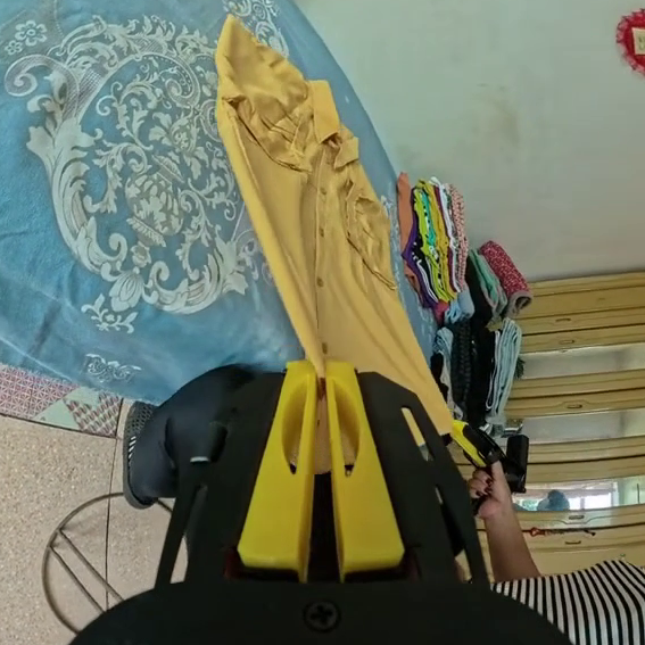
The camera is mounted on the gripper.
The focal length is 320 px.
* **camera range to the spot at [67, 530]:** 0.685 meters
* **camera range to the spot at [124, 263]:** 0.344 meters
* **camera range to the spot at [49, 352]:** 0.382 meters
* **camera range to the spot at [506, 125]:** 1.352 meters
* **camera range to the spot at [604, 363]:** 1.956 meters
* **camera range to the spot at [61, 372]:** 0.433 meters
